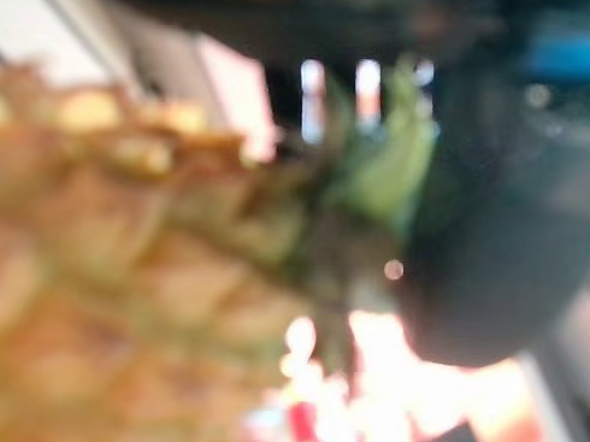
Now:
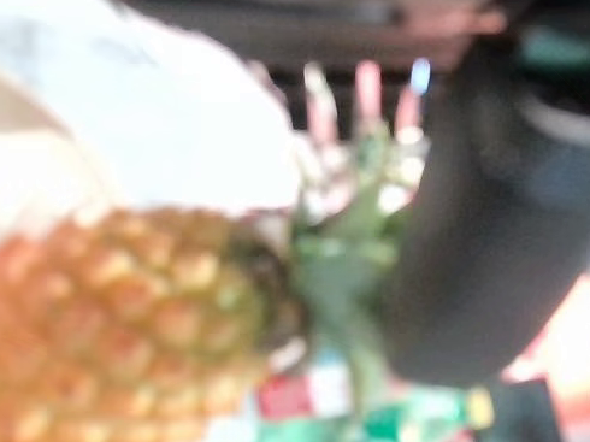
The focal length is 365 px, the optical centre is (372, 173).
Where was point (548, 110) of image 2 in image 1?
on the gripper
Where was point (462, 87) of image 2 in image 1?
on the gripper
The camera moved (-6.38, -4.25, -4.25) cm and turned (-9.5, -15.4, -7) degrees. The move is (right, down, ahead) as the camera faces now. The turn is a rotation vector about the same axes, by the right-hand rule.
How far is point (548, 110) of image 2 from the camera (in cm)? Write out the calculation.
Same point in image 1: it moves with the camera, so can't triangulate
Depth ≈ 4.7 cm
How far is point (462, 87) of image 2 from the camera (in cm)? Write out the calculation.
Same point in image 1: it moves with the camera, so can't triangulate
Depth ≈ 5.3 cm
